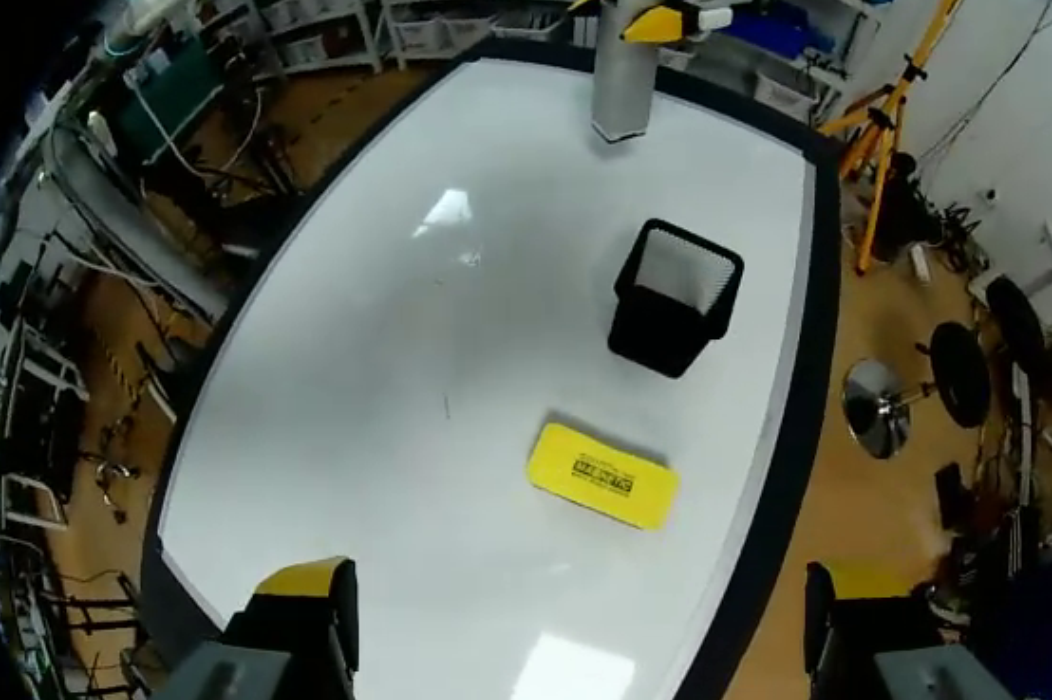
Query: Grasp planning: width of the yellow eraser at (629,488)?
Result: Approximately 0.046 m.
